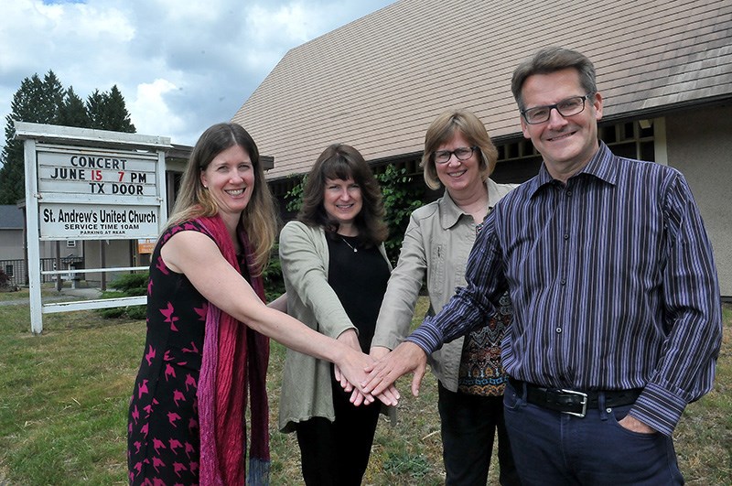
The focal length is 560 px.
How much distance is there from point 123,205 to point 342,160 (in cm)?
732

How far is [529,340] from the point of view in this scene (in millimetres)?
1671

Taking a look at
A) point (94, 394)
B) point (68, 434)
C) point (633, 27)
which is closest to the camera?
point (68, 434)

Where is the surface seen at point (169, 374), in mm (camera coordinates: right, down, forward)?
(-696, 467, 1971)

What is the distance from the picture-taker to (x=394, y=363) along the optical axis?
2121 millimetres

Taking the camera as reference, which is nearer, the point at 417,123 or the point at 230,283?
the point at 230,283

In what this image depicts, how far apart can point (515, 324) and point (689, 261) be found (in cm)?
55

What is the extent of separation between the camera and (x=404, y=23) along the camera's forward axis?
16719 millimetres

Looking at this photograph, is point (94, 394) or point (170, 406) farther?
point (94, 394)

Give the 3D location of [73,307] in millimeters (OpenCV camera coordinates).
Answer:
(-4408, 980, 8383)

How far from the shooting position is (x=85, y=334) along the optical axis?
328 inches

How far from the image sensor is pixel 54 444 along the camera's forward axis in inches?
163

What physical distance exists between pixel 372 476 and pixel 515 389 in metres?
2.13

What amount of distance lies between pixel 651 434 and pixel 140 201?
8.80 metres

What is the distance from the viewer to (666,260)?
1508 millimetres

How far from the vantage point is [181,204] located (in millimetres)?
2193

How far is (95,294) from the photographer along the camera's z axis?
1597 centimetres

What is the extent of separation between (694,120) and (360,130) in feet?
23.4

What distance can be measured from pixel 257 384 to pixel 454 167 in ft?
4.07

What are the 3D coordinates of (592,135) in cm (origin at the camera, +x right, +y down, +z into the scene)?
(68, -32, 167)

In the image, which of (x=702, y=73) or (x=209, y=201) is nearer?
(x=209, y=201)

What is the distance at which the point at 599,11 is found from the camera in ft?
36.4

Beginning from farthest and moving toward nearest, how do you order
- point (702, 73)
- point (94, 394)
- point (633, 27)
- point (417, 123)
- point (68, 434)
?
point (417, 123) > point (633, 27) > point (702, 73) > point (94, 394) > point (68, 434)
